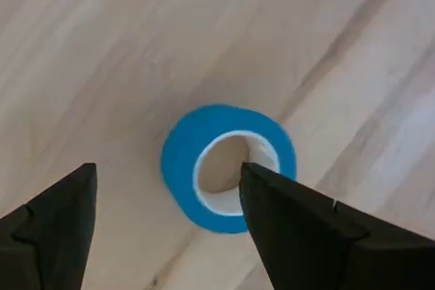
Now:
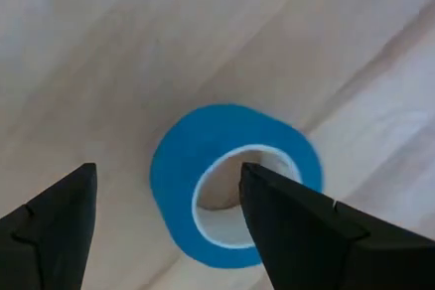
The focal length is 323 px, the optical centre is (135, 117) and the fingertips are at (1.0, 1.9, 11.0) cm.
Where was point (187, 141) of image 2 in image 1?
[182, 136]
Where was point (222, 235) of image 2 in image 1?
[222, 205]
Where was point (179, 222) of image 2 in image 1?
[183, 197]
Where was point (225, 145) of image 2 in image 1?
[214, 134]
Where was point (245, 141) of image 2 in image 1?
[229, 129]
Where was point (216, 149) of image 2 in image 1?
[207, 138]
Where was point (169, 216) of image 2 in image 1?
[175, 193]
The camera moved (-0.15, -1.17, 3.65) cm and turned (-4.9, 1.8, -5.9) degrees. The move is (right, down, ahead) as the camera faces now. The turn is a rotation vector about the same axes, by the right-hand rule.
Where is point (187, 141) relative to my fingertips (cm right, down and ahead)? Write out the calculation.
Same point in image 1: (182, 136)
Lens distortion: small
Without the rotation = (182, 136) rotated by (4.9, -1.8, 5.9) degrees = (171, 113)
Disparity in y = 113 − 141 = -28 px
Pixels from centre = 113 − 117 = -4 px
Depth = (focal length × move down − pixels from centre × move ahead) / disparity = (323 × (-1.17) − (-4) × 3.65) / (-28) = (-377.91 − (-14.6)) / (-28) = -363.31 / (-28) = 13.0 cm
Right of the camera = (x − centre x) × depth / focal length = (187 − 135) × 13.0 / 323 = 2.1 cm
Down from the camera = (y − centre y) × depth / focal length = (141 − 117) × 13.0 / 323 = 1.0 cm
Offset = (right, down, depth) − fingertips = (2.1, 1.0, 13.0) − (1.0, 1.9, 11.0) = (1.1, -0.9, 2.0) cm
If I closed now, would that point be between the fingertips? no
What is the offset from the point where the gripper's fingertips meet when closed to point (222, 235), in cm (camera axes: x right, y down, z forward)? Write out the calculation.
Same point in image 1: (222, 205)
Lens distortion: small
Without the rotation = (222, 205) rotated by (4.9, -1.8, 5.9) degrees = (202, 183)
Disparity in y = 183 − 235 = -52 px
Pixels from centre = 183 − 117 = 66 px
Depth = (focal length × move down − pixels from centre × move ahead) / disparity = (323 × (-1.17) − 66 × 3.65) / (-52) = (-377.91 − 240.9) / (-52) = -618.81 / (-52) = 11.9 cm
Right of the camera = (x − centre x) × depth / focal length = (222 − 135) × 11.9 / 323 = 3.2 cm
Down from the camera = (y − centre y) × depth / focal length = (235 − 117) × 11.9 / 323 = 4.3 cm
Offset = (right, down, depth) − fingertips = (3.2, 4.3, 11.9) − (1.0, 1.9, 11.0) = (2.2, 2.4, 0.9) cm
If I closed now, would that point be between the fingertips? no
